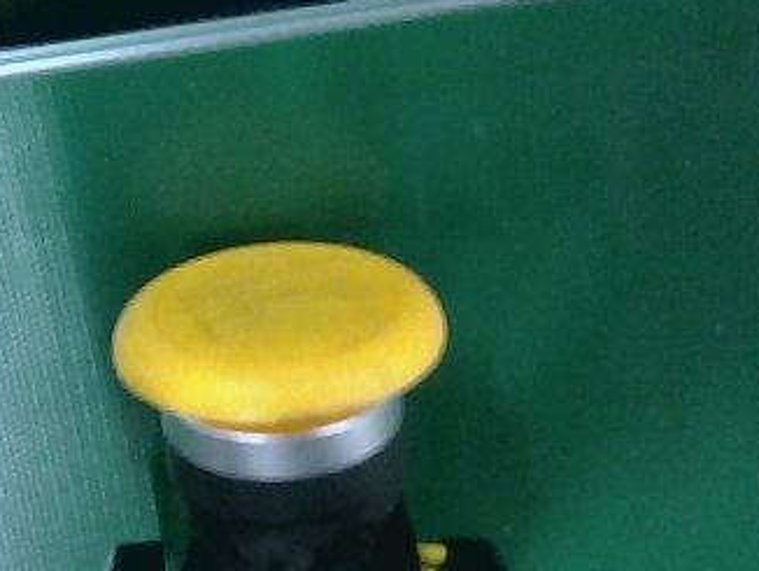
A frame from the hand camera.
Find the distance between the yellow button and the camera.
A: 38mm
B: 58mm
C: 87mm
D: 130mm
D
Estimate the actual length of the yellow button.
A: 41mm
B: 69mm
A
